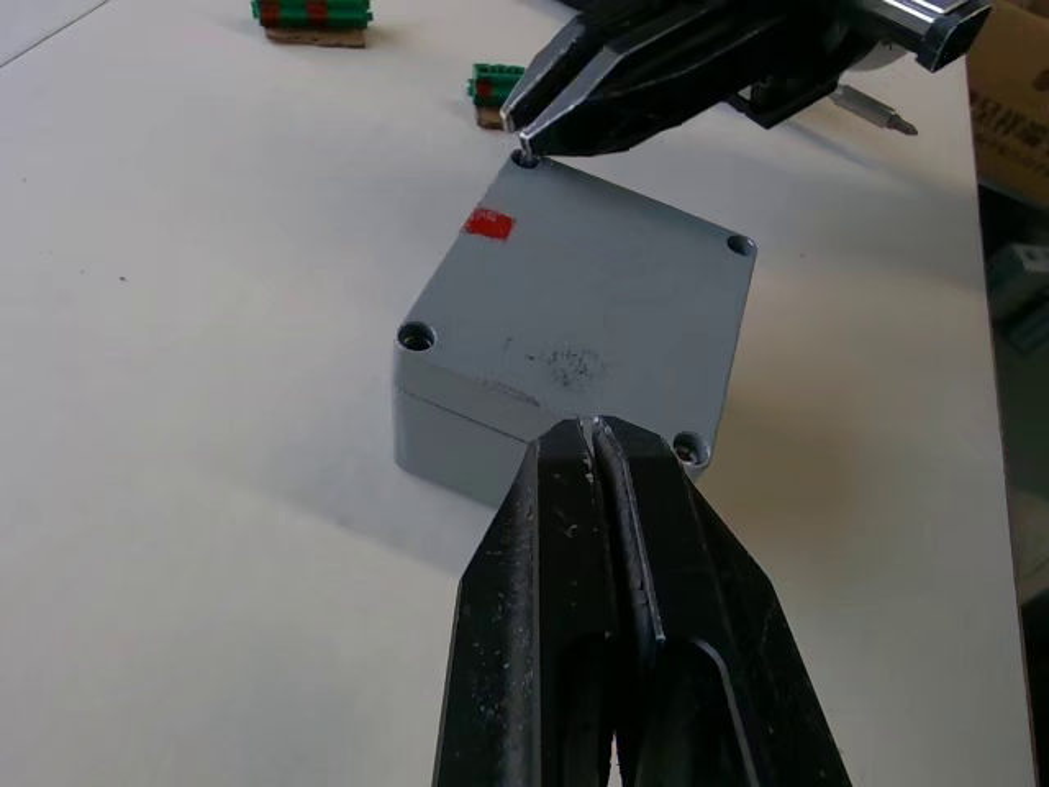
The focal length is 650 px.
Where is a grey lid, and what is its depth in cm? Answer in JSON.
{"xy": [590, 313], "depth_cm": 14.7}
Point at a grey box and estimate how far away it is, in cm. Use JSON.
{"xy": [451, 445], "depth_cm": 15.7}
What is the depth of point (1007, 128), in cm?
101.9
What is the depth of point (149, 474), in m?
0.167
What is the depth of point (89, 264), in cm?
19.8
